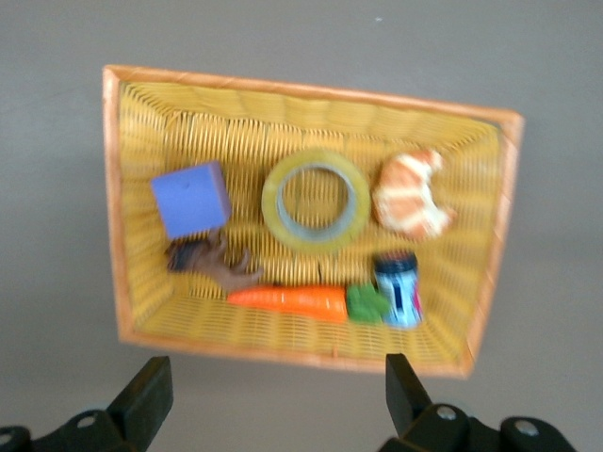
- Tell me the distance from the viewpoint to the point at (187,403).
- roughly 48.2 centimeters
- Tell me the distance from the viewpoint to the point at (48,100).
- roughly 40.2 centimeters
- Tell me the distance from the viewpoint to the point at (418,270).
- roughly 43.9 centimeters
- Tell me the distance from the viewpoint to the point at (95,189).
- roughly 42.3 centimeters
- Tell me the distance from the viewpoint to the point at (204,153).
- roughly 41.0 centimeters
- Tell me the distance from the viewpoint to the point at (550,188).
- roughly 41.9 centimeters
- Say the depth of the point at (52,425).
- roughly 48.7 centimeters
